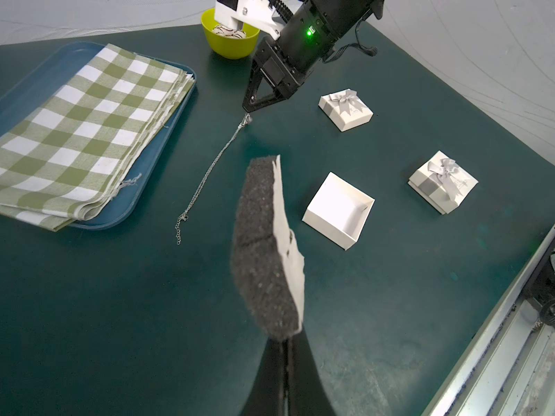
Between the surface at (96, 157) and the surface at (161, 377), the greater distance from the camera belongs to the surface at (96, 157).
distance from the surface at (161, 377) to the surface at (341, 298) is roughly 7.7 inches
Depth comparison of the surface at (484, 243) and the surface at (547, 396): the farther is the surface at (484, 243).
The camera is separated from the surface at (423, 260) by 12.6 inches.
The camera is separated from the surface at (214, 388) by 8.8 inches.
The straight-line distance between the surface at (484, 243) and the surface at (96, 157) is 22.2 inches.
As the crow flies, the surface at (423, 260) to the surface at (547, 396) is 6.9 inches.
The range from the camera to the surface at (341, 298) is 11.0 inches.
